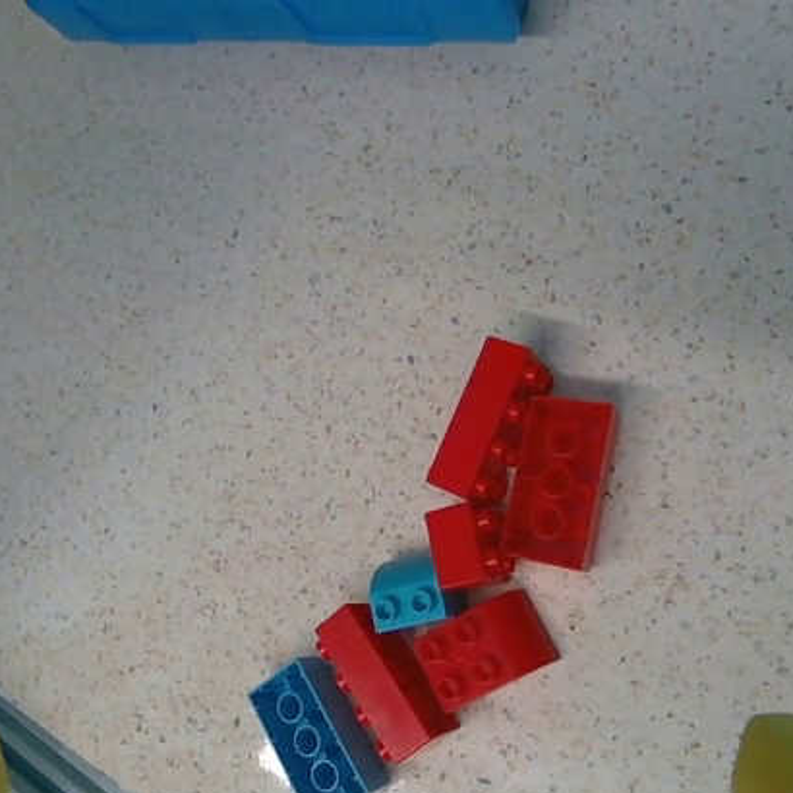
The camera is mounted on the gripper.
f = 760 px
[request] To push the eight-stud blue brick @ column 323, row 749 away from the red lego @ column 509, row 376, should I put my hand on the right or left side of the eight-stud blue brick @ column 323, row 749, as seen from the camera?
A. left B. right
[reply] B. right
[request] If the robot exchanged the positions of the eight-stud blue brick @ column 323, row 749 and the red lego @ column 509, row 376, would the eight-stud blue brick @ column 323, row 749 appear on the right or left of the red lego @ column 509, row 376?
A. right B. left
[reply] A. right
